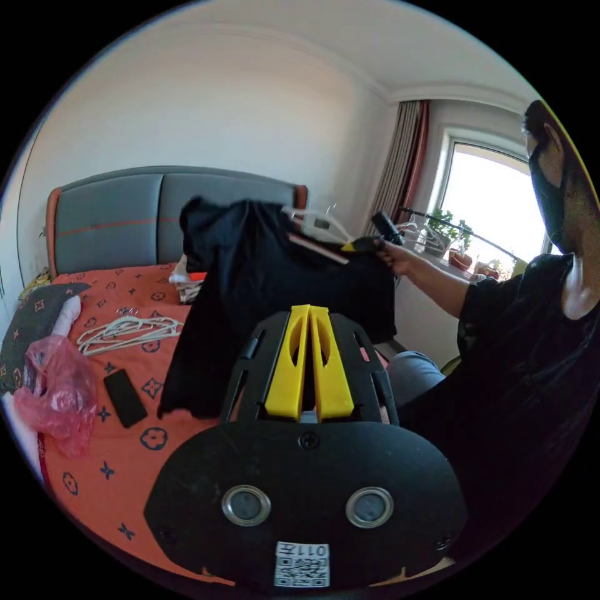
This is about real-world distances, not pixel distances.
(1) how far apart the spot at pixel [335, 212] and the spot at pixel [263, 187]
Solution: 75.9 centimeters
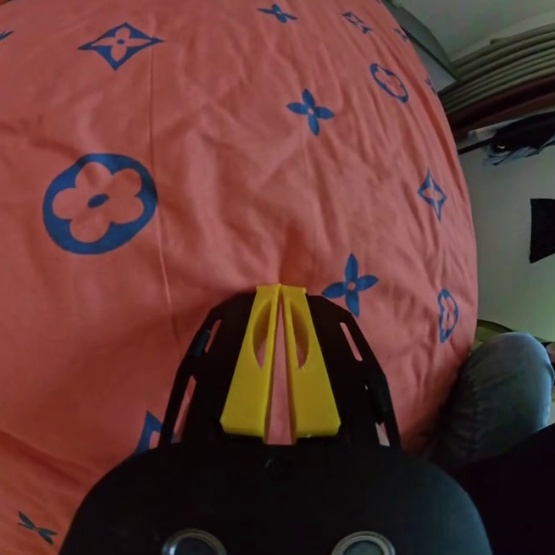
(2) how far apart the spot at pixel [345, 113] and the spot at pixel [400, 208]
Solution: 10.7 centimeters
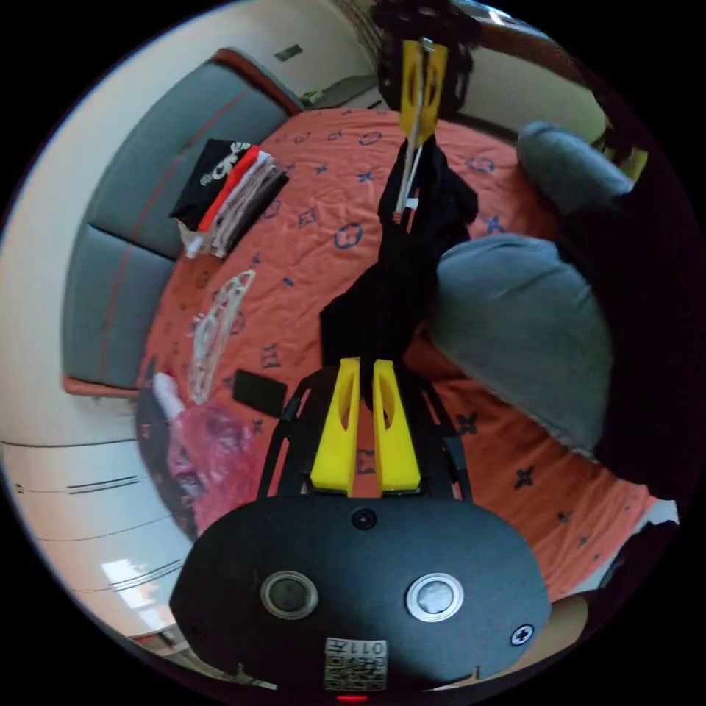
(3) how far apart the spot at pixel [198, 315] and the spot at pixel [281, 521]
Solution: 75.7 centimeters
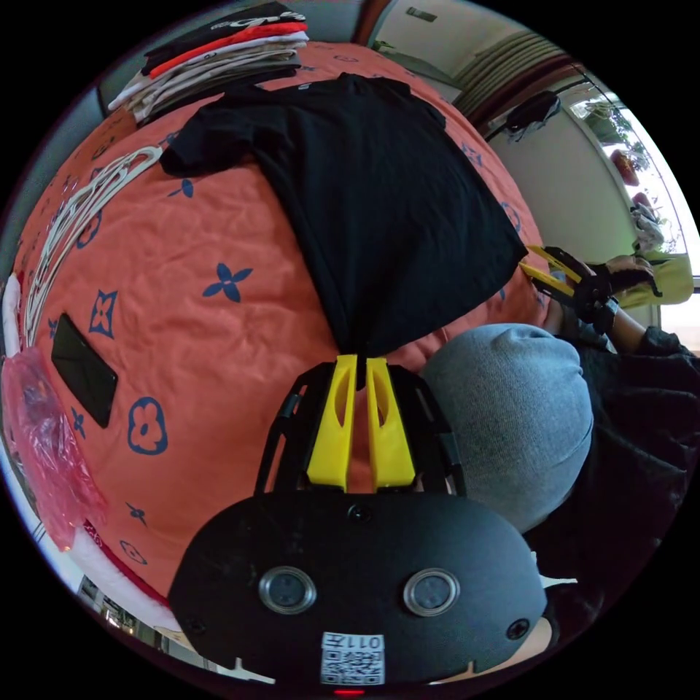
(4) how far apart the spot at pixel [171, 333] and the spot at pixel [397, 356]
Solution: 23.5 centimeters
